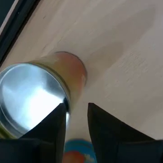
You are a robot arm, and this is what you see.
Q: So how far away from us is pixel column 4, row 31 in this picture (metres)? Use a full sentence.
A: Pixel column 4, row 31 is at a depth of 0.22 metres.
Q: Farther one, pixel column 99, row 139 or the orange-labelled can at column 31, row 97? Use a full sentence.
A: Between pixel column 99, row 139 and the orange-labelled can at column 31, row 97, the more distant from the lens is the orange-labelled can at column 31, row 97.
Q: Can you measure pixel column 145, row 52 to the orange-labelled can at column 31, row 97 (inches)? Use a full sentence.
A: The distance separating pixel column 145, row 52 and the orange-labelled can at column 31, row 97 is roughly 6 inches.
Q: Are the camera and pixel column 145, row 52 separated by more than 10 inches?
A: Nope
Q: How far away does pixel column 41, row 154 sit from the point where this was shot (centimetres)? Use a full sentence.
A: In this image, the depth of pixel column 41, row 154 is roughly 4 centimetres.
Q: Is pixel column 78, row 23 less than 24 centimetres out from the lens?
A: Yep
